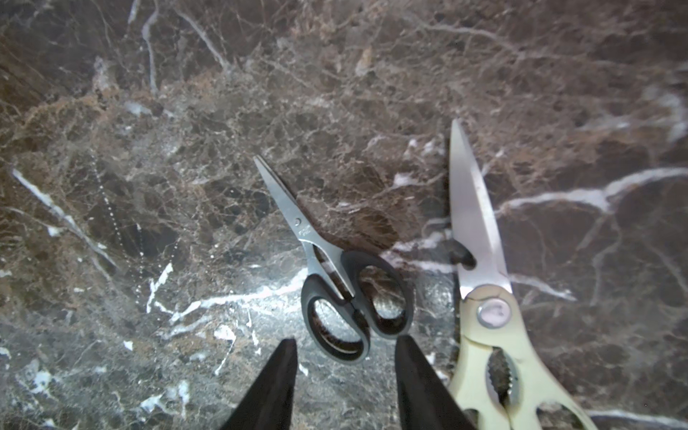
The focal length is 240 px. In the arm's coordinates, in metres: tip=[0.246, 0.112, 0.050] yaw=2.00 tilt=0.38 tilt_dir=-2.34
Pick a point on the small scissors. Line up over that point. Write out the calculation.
Small scissors: pixel (354, 306)
Going straight down, the gripper lands at: (353, 306)
Error right in the image ≈ 0.001 m
Error up in the image ≈ 0.000 m
Image right, in the arm's axes = (cos(yaw), sin(yaw)) = (cos(2.00), sin(2.00)) = (-0.416, 0.909)
Image up, in the arm's axes = (-sin(yaw), cos(yaw)) = (-0.909, -0.416)
Move = error right × image right + error up × image up = 0.001 × (-0.416, 0.909) + 0.000 × (-0.909, -0.416) = (0.000, 0.001) m
Goal = tip + move = (0.246, 0.112) + (0.000, 0.001) = (0.246, 0.113) m
Distance to move = √(0.000² + 0.001²) = 0.001 m
Lined up to begin with (within 0.02 m)? 0.001 < 0.02, so yes
